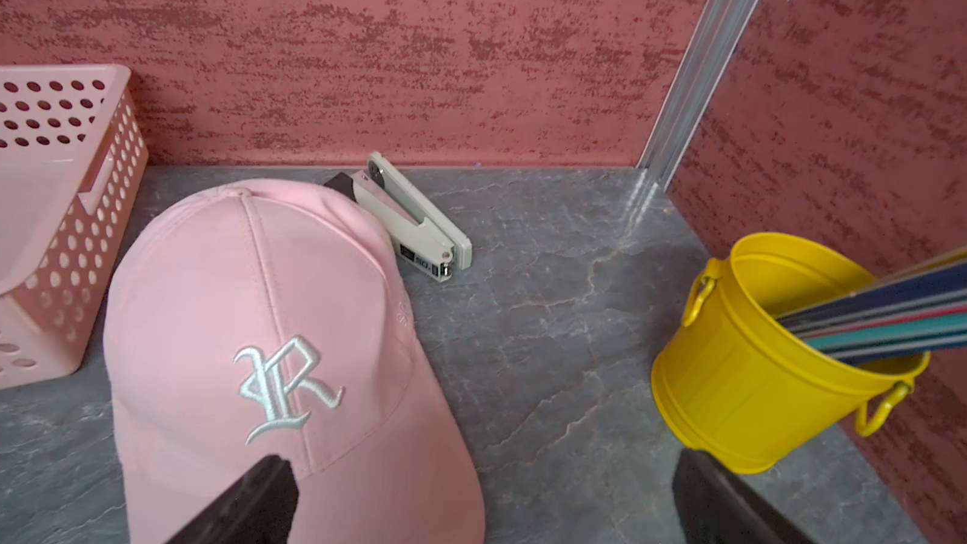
Moving forward 1.7 inches along where it's aimed, does the hand stay short of the pink cap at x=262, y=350?
Yes.
How far do the fingertips need to slide left or right to match up with the pink cap?
Left 4.0 inches.
if the hand moves 18 inches straight ahead, does it still fall short of the stapler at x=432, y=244
No.
do i go right to grab the stapler?
No.
